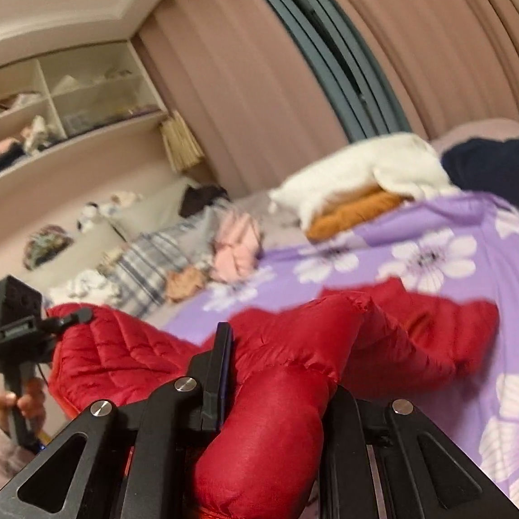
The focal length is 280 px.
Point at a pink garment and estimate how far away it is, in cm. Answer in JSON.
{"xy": [238, 235], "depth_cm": 101.2}
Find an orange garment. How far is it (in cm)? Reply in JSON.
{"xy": [376, 202], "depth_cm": 66.2}
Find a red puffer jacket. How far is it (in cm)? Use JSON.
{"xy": [250, 481], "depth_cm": 5.0}
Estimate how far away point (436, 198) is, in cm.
54.2
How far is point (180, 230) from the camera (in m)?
1.477
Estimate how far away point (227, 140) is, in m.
1.728
